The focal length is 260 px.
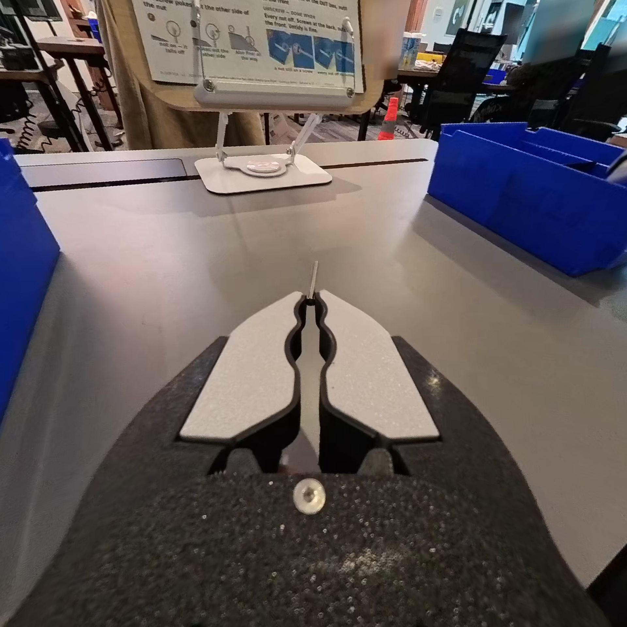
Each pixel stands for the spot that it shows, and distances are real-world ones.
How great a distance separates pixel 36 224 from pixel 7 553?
0.834 ft

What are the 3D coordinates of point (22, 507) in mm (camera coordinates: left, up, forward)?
(153, -102, 138)

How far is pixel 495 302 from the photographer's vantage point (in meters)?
0.28

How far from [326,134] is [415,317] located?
13.531 ft

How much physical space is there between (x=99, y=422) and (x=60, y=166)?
1.670 feet

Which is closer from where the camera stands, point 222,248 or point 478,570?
point 478,570

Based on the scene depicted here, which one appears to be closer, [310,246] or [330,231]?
[310,246]

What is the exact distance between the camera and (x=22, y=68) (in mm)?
1450

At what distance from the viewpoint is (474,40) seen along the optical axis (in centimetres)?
206.3

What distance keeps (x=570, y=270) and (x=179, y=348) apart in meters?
0.44

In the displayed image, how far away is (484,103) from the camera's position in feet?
9.73

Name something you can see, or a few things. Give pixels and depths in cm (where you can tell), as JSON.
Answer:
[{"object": "instruction sheet", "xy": [251, 44], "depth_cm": 32.4}, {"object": "thin silver screw", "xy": [313, 280]}, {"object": "white stand", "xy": [264, 173], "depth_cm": 46.9}, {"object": "grey table", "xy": [169, 271], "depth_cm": 27.8}]

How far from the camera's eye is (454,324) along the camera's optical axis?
25.4 centimetres

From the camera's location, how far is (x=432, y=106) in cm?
244.1

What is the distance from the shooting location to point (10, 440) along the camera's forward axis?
15.9 centimetres

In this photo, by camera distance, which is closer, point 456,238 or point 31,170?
point 456,238

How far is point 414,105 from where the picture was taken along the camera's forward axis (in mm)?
2628

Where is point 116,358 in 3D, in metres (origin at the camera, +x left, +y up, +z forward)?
(0.152, -0.034, 0.203)
